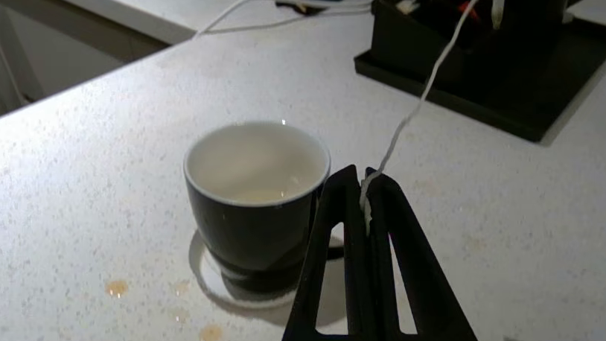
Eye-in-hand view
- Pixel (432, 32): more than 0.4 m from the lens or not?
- Yes
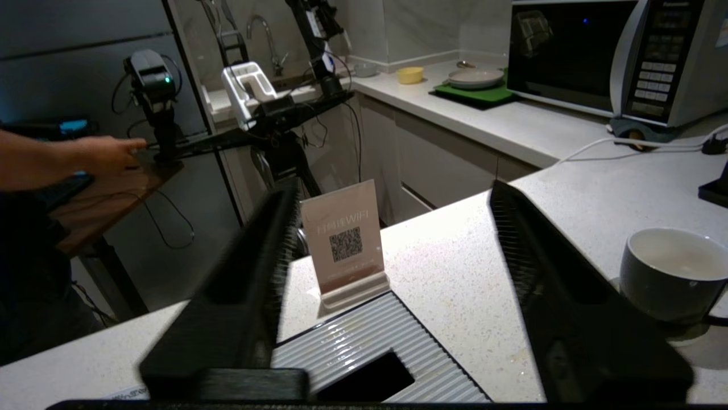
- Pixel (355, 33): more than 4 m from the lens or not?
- No
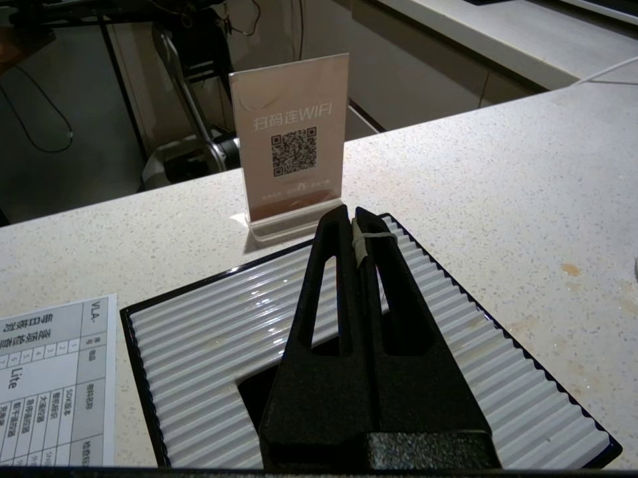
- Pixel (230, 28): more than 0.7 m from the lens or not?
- Yes
